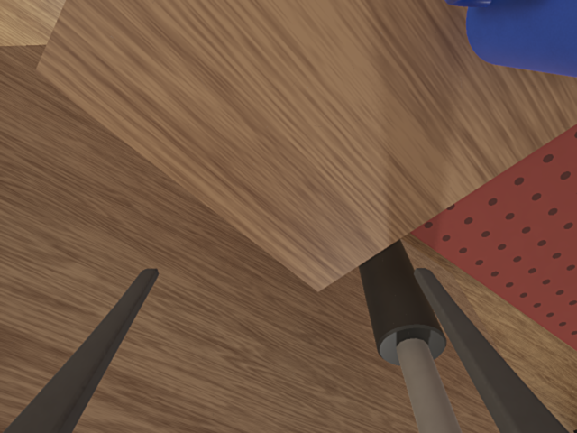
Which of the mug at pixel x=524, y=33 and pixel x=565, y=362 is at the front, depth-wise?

The mug at pixel x=524, y=33.

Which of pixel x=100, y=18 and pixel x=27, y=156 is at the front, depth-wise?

Pixel x=100, y=18.

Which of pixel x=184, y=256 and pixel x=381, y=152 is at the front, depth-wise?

Pixel x=381, y=152.

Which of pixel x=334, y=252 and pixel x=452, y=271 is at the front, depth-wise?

Pixel x=334, y=252.

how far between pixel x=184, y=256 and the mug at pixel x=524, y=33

53.7cm.

